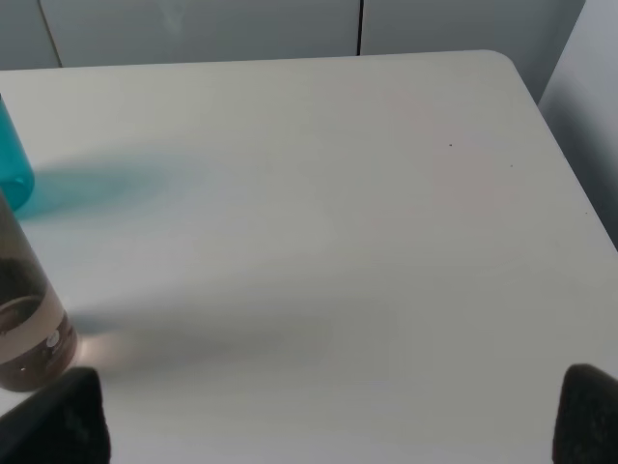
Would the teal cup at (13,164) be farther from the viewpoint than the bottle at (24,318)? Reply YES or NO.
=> YES
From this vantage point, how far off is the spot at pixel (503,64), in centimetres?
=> 66.5 centimetres
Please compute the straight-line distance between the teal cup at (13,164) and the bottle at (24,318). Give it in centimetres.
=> 19.4 centimetres
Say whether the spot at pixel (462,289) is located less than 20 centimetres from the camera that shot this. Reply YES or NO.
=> NO
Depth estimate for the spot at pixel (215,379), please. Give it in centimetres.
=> 40.0 centimetres
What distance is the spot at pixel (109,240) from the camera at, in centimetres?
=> 47.8 centimetres
